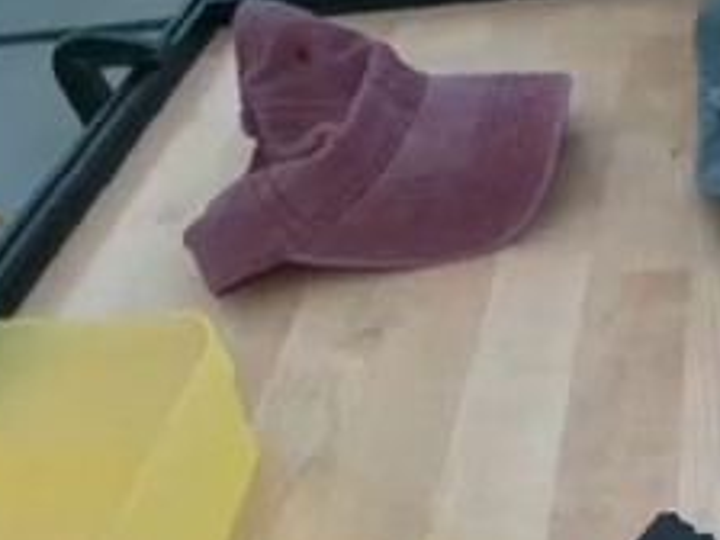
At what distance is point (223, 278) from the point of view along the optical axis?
53.7 cm

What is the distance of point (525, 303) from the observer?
0.473 metres

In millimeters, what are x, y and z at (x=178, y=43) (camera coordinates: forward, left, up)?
(747, 113, 147)

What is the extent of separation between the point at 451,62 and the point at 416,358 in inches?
10.21

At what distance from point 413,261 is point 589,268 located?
8.8 centimetres

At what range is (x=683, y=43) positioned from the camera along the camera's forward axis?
606 mm

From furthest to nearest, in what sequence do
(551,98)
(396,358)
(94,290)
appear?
(94,290), (551,98), (396,358)

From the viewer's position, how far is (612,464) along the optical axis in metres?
0.387

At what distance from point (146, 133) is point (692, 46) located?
0.340 m

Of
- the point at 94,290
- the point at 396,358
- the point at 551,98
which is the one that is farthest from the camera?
the point at 94,290

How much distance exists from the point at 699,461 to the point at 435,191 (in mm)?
195

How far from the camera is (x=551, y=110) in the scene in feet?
1.695

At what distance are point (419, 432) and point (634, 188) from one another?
17.6cm

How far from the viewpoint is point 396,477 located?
1.375ft

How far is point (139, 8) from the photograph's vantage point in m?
3.175

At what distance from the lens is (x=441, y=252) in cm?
51.2

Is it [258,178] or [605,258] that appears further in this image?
[258,178]

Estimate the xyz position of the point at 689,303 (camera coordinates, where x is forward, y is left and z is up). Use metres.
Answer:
(0.440, -0.143, -0.014)

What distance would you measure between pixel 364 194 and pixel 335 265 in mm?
38

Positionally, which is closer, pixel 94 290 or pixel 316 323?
pixel 316 323

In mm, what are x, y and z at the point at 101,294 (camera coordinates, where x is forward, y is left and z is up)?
(579, 126, -14)

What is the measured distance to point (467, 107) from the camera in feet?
1.741
